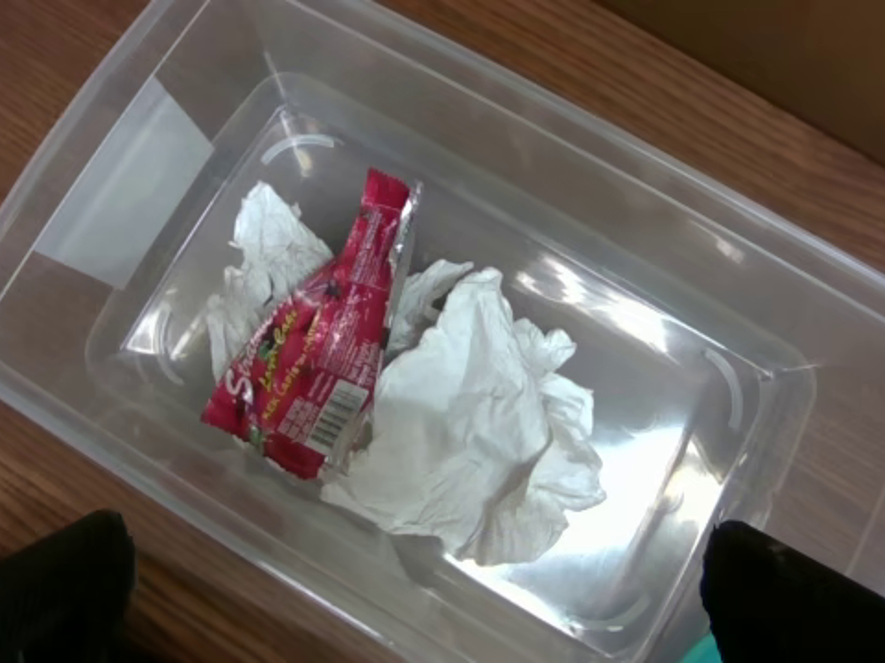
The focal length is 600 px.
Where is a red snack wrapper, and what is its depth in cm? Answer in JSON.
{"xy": [294, 395], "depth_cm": 26.6}
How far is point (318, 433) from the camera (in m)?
0.261
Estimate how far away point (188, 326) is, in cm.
30.1
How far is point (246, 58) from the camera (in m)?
0.271
